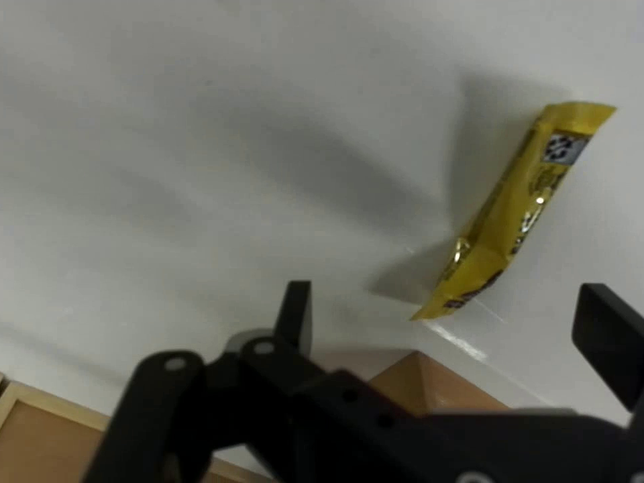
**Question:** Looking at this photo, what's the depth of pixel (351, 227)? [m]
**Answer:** 0.194

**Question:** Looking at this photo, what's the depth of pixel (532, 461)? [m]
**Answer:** 0.081

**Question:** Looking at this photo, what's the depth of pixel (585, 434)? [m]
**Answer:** 0.087

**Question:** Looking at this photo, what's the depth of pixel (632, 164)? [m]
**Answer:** 0.173

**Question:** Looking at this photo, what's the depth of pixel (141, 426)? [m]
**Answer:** 0.091

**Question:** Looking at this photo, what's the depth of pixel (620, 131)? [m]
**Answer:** 0.165

